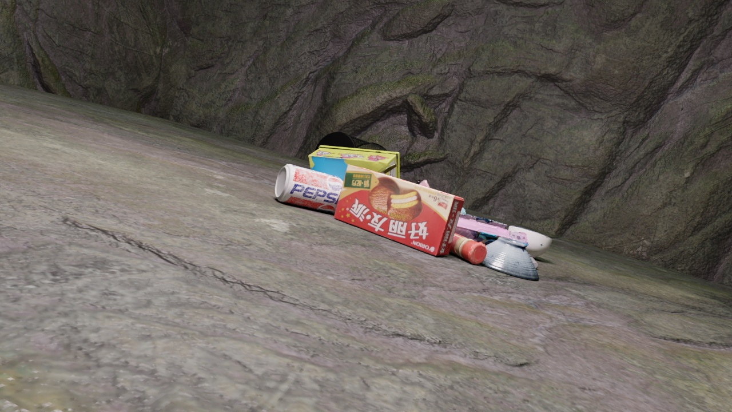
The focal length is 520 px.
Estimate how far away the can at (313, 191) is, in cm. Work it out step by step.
Endpoints: (276, 180), (339, 196)
True size ≈ 13.4 cm
Size in pixels = sqrt((339 - 276)^2 + (196 - 180)^2) = 65 px
Depth = focal length * true size / size in pixels = 520 * 13.4 / 65 = 107.2 cm
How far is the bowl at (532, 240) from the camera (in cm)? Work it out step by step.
Endpoints: (508, 228), (550, 244)
True size ≈ 11.9 cm
Size in pixels = sqrt((550 - 508)^2 + (244 - 228)^2) = 45 px
Depth = focal length * true size / size in pixels = 520 * 11.9 / 45 = 137.5 cm
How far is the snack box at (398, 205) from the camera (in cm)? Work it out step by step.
Endpoints: (339, 193), (455, 229)
True size ≈ 23.1 cm
Size in pixels = sqrt((455 - 339)^2 + (229 - 193)^2) = 121 px
Depth = focal length * true size / size in pixels = 520 * 23.1 / 121 = 99.3 cm
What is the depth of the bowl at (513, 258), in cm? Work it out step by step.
Endpoints: (482, 261), (538, 279)
True size ≈ 11.6 cm
Size in pixels = sqrt((538 - 482)^2 + (279 - 261)^2) = 59 px
Depth = focal length * true size / size in pixels = 520 * 11.6 / 59 = 102.2 cm
